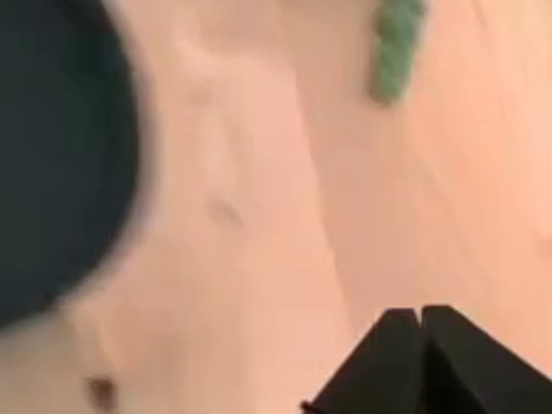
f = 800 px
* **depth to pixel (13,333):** 0.31 m.
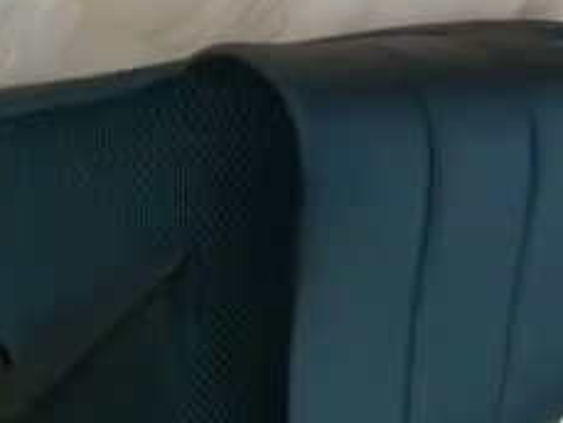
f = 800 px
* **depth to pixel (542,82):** 0.15 m.
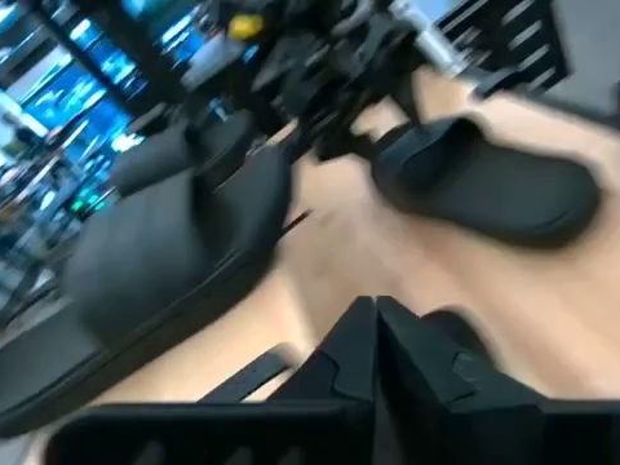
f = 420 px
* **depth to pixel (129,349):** 0.23 m.
